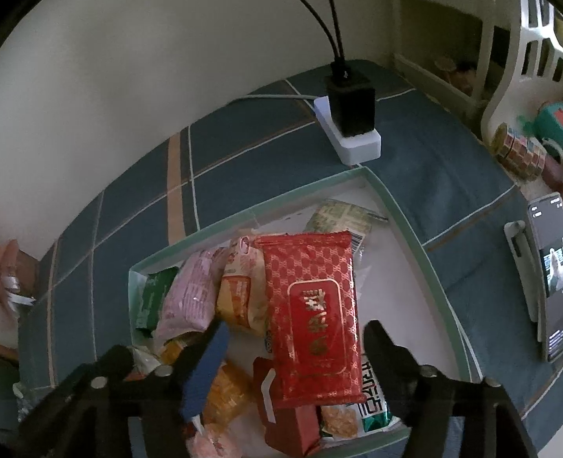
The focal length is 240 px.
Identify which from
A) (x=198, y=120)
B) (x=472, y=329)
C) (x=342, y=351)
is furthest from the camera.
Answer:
(x=198, y=120)

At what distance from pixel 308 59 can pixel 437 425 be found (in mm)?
520

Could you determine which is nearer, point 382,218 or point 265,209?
point 382,218

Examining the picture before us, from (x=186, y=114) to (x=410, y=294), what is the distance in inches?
18.12

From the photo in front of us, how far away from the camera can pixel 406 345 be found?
163mm

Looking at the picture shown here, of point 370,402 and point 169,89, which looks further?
point 169,89

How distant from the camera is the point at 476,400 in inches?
1.70

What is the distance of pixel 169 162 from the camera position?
37.6 cm

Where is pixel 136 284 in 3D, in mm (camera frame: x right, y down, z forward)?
(-178, 61, 249)

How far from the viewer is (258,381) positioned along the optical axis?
0.509ft

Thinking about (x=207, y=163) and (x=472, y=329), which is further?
(x=207, y=163)

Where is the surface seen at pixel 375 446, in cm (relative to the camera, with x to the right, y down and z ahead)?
(6.7, 15.3, 11.0)

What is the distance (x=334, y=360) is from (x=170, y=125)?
0.468 m

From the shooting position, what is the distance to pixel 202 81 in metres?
0.363

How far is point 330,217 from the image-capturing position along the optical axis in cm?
20.2

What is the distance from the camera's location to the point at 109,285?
0.292 m

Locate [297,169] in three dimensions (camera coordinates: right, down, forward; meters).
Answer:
(0.019, -0.072, 0.283)

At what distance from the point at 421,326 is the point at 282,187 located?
0.204 meters

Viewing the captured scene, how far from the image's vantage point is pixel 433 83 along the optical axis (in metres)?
0.324

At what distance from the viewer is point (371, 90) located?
7.71 inches

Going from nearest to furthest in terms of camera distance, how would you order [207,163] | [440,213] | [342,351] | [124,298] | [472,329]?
[342,351] → [472,329] → [440,213] → [124,298] → [207,163]

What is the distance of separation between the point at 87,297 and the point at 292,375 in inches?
15.04

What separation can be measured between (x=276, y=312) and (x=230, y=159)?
0.816 feet
